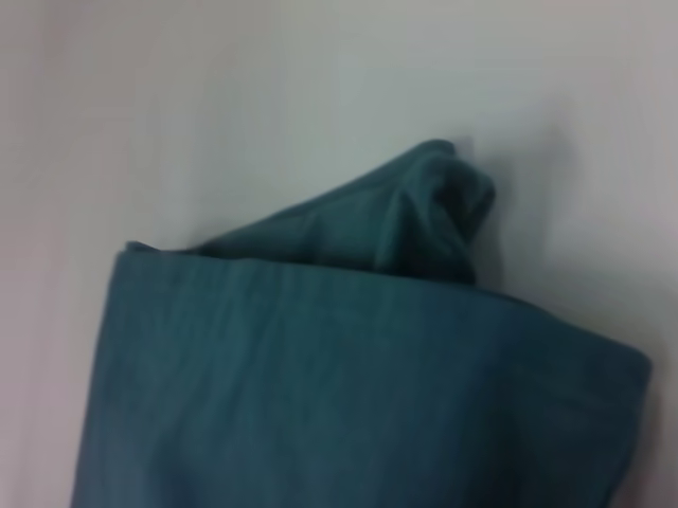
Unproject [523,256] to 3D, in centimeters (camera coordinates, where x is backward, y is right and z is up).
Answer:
(-23.0, 6.4, 0.0)

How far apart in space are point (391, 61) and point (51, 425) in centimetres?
34.0

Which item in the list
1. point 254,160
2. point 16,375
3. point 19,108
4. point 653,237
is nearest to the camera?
point 653,237

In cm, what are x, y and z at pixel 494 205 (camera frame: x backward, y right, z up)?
(-24.5, 5.6, 1.9)

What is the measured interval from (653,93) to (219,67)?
0.28m

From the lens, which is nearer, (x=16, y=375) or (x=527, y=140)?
(x=527, y=140)

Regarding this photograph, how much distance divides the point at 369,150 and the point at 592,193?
0.11 meters

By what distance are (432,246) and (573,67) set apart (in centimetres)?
8.4

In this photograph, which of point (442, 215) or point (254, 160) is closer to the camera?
point (442, 215)

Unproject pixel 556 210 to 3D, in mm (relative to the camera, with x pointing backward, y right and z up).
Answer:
(-227, 74, 16)

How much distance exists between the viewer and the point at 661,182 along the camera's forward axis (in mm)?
204

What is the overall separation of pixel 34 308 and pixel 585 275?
45.8 centimetres

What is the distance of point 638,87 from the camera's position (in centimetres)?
21.8

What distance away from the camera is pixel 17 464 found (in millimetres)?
474

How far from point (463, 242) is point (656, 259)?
0.211 ft

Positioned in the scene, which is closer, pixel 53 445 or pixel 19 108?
pixel 53 445

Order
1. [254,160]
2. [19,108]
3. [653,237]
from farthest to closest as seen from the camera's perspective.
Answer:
[19,108]
[254,160]
[653,237]

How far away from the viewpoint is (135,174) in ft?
1.51

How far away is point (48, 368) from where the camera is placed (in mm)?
479

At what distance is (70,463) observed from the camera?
0.42 meters

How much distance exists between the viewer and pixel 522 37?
25.6cm

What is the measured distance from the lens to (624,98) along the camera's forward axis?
0.22 meters

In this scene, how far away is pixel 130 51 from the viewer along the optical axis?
1.711ft
